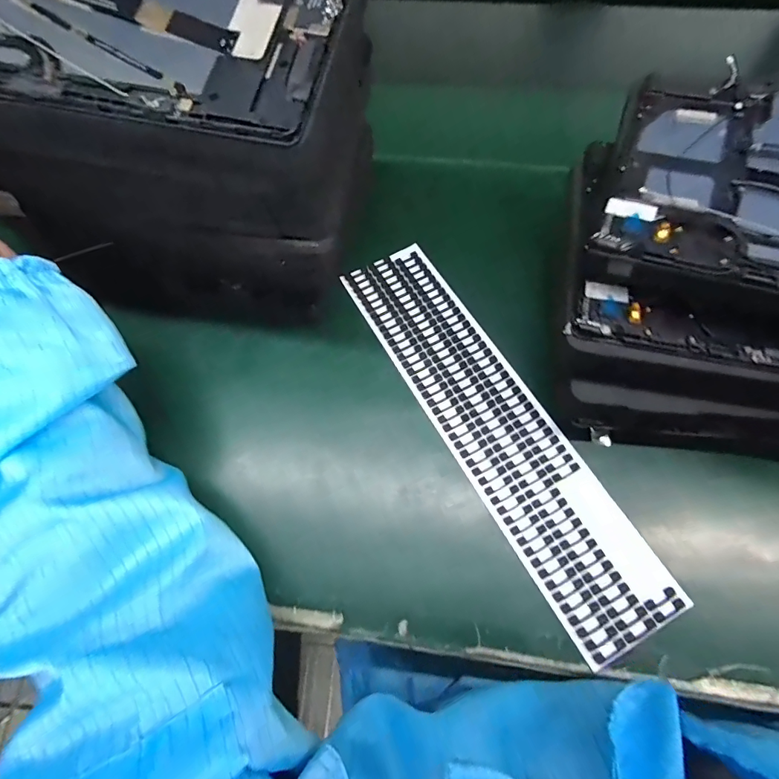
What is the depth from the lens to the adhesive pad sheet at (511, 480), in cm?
29.5
